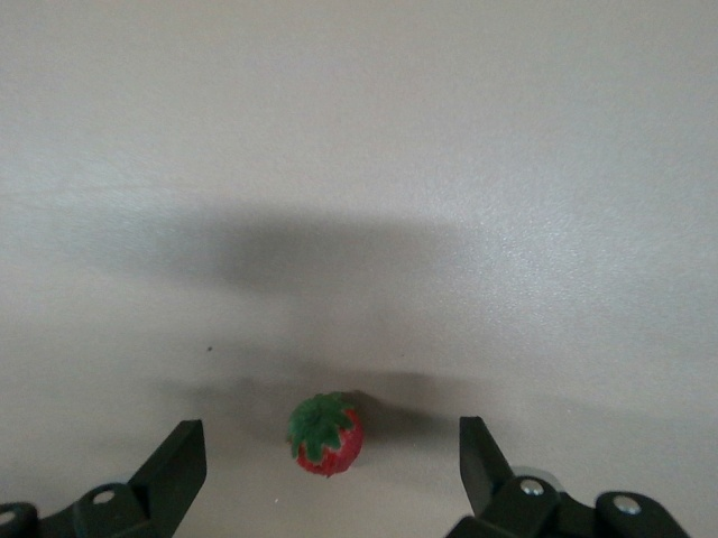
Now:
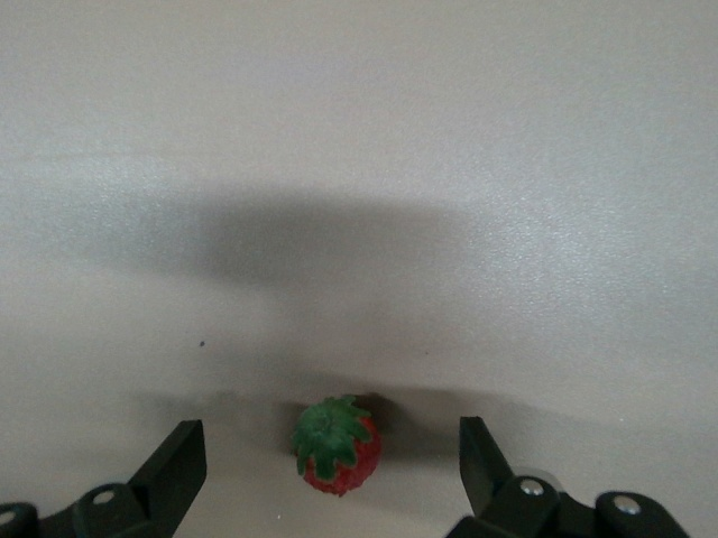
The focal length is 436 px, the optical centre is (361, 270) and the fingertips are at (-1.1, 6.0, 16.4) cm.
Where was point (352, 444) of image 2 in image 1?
[338, 432]
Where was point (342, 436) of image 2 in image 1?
[329, 425]
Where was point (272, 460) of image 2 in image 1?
[269, 446]
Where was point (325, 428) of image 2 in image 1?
[315, 419]
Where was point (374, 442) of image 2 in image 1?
[357, 430]
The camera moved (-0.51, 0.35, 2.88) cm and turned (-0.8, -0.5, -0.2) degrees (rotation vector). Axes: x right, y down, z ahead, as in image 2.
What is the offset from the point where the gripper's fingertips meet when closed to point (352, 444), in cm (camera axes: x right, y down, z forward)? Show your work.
Same point in image 1: (338, 432)
Lens distortion: small
Without the rotation = (338, 432) rotated by (0.8, 0.5, 0.2) degrees = (341, 425)
Parallax in y = 425 − 444 = -19 px
Pixels from centre = 425 − 270 = 155 px
Depth = (focal length × move down − pixels from centre × move ahead) ÷ parallax = (436 × 0.35 − 155 × 2.88) ÷ (-19) = (152.6 − 446.4) ÷ (-19) = -293.8 ÷ (-19) = 15.5 cm
Right of the camera = (x − centre x) × depth ÷ focal length = (352 − 361) × 15.5 ÷ 436 = -0.3 cm
Down from the camera = (y − centre y) × depth ÷ focal length = (444 − 270) × 15.5 ÷ 436 = 6.2 cm
From the fingertips = (right, down, depth) − fingertips = (-0.3, 6.2, 15.5) − (-1.1, 6.0, 16.4) = (0.8, 0.2, -0.9) cm
Between the fingers? yes
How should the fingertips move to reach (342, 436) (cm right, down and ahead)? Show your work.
Same point in image 1: (329, 425)
Lens distortion: small
Without the rotation = (329, 425) rotated by (0.8, 0.5, 0.2) degrees = (332, 418)
Parallax in y = 418 − 436 = -18 px
Pixels from centre = 418 − 270 = 148 px
Depth = (focal length × move down − pixels from centre × move ahead) ÷ parallax = (436 × 0.35 − 148 × 2.88) ÷ (-18) = (152.6 − 426.24) ÷ (-18) = -273.64 ÷ (-18) = 15.2 cm
Right of the camera = (x − centre x) × depth ÷ focal length = (342 − 361) × 15.2 ÷ 436 = -0.7 cm
Down from the camera = (y − centre y) × depth ÷ focal length = (436 − 270) × 15.2 ÷ 436 = 5.8 cm
From the fingertips = (right, down, depth) − fingertips = (-0.7, 5.8, 15.2) − (-1.1, 6.0, 16.4) = (0.4, -0.2, -1.2) cm
Between the fingers? yes
